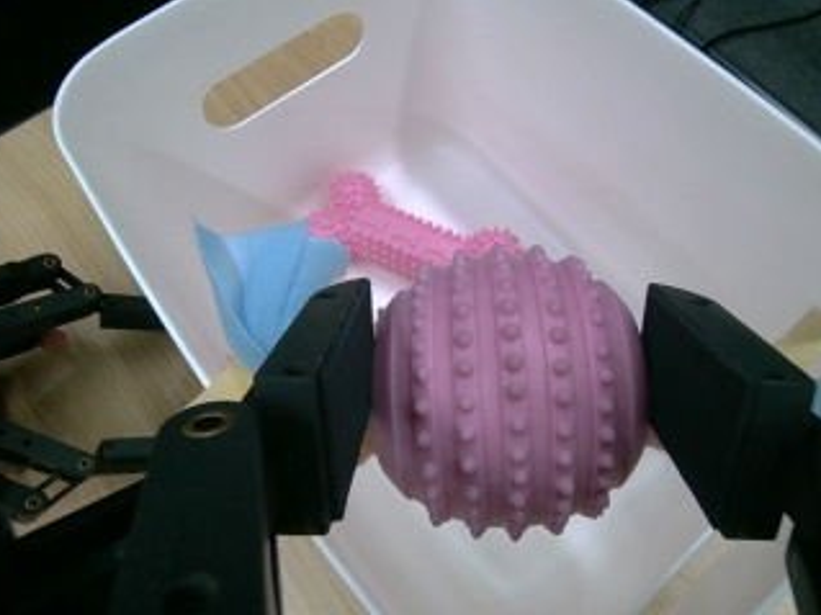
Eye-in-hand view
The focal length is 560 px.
[INFO] grip width for the pink studded ball (centimetres): 4.6
[INFO] camera depth of the pink bone toy (centimetres): 29.1
